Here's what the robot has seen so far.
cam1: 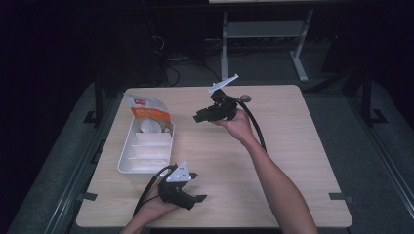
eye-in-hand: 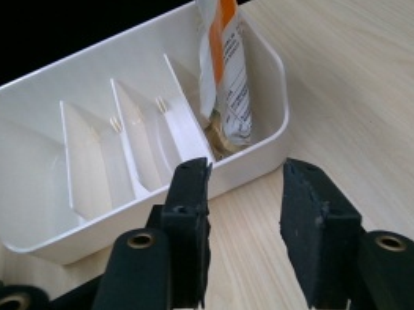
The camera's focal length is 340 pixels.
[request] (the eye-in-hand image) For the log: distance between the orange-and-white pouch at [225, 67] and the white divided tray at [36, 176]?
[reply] 20.9cm
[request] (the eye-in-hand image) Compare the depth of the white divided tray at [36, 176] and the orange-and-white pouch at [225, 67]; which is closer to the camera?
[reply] the orange-and-white pouch
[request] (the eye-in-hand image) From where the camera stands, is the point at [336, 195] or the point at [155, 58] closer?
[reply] the point at [336, 195]
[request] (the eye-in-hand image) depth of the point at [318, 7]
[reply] 40.3cm
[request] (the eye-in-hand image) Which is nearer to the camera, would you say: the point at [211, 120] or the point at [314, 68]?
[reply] the point at [211, 120]
